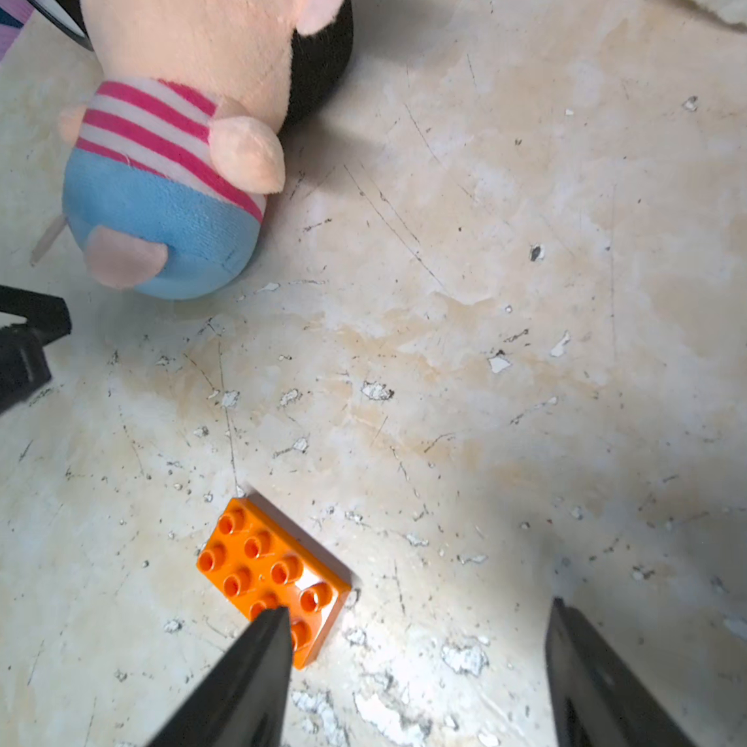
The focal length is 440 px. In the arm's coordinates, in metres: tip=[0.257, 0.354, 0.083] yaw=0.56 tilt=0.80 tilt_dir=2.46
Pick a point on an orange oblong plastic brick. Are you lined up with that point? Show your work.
Orange oblong plastic brick: at (256, 564)
Spot straight below the gripper: (465, 590)
Offset right in the image ~ -0.081 m
Offset up in the image ~ 0.006 m
Image right, in the arm's axes = (cos(yaw), sin(yaw)) = (cos(0.56), sin(0.56)) = (0.847, 0.531)
Image up, in the arm's axes = (-sin(yaw), cos(yaw)) = (-0.531, 0.847)
Move = offset right * image right + offset up * image up = -0.081 * (0.847, 0.531) + 0.006 * (-0.531, 0.847) = (-0.072, -0.038) m
Target = tip + move = (0.257, 0.354) + (-0.072, -0.038) = (0.185, 0.316) m
Distance to move = sqrt((-0.072)**2 + (-0.038)**2) = 0.081 m
Lined up (within 0.02 m)? 0.081 >= 0.02, so no
